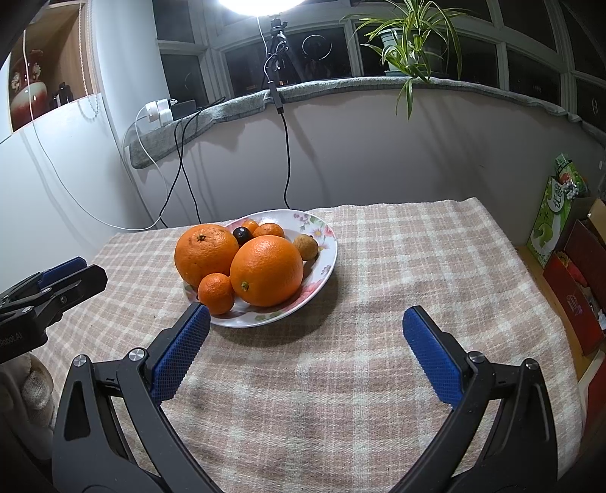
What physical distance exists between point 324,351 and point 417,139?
438 mm

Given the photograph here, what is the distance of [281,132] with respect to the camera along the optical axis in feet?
1.45

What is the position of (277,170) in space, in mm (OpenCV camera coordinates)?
(-62, -155, 501)

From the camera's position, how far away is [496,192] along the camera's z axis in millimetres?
447

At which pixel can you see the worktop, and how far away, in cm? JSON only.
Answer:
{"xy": [436, 266], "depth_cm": 24.2}

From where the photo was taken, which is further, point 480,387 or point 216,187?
point 216,187

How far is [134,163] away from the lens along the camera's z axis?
1.616 ft

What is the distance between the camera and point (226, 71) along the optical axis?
970 mm

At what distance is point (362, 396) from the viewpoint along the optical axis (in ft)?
0.49

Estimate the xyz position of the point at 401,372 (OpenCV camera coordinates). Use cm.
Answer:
(7.8, 10.7, 15.7)

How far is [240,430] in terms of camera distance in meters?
0.14

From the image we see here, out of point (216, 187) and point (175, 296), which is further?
point (216, 187)

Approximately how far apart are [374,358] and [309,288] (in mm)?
87

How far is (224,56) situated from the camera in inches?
36.28

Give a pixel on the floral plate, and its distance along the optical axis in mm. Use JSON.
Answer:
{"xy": [326, 243], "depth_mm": 260}

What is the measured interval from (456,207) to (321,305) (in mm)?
272

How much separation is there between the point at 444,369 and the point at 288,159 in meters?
0.48

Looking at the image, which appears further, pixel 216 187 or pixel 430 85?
pixel 216 187

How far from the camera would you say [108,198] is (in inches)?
18.28
